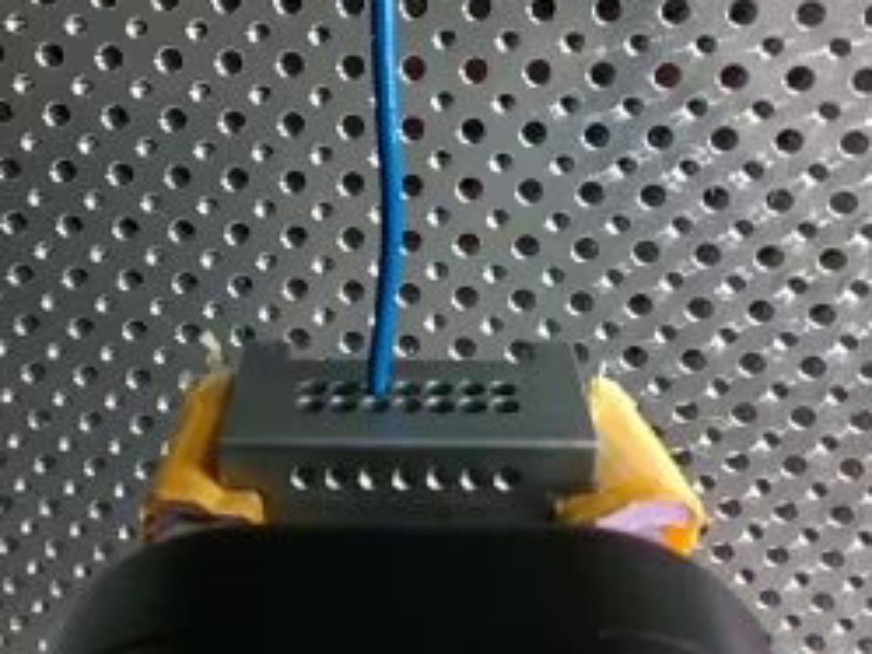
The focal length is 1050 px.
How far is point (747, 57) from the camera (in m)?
0.329
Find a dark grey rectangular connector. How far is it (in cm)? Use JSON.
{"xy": [453, 452], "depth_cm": 11.2}
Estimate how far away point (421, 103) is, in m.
0.344
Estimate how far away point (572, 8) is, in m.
0.328
